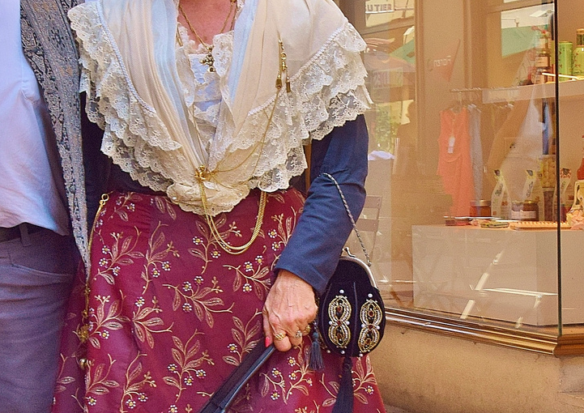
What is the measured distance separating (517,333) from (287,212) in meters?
3.54

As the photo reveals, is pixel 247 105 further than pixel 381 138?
No

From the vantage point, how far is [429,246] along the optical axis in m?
6.97

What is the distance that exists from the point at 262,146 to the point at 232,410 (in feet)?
1.77

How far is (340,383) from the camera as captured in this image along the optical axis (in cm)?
270

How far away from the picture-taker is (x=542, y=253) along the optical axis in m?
6.13

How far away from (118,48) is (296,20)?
0.38 meters

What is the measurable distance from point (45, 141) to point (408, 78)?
4.54 metres

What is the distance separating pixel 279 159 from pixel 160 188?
0.25m

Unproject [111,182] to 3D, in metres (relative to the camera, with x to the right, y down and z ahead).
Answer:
(-0.38, -0.05, 2.79)

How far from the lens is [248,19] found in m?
2.76

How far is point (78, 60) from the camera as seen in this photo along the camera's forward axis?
9.28 ft

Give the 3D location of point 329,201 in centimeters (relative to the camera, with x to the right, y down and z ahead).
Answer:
(8, -1, 272)

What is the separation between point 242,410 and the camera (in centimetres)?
266

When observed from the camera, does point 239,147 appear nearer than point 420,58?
Yes

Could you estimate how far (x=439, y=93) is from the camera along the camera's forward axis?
273 inches

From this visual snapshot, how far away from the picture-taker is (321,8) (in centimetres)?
285

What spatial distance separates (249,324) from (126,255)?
0.29 meters

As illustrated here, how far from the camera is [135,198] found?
273 cm

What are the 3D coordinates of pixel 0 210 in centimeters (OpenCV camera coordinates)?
(-60, 1, 271)

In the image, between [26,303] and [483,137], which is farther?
[483,137]
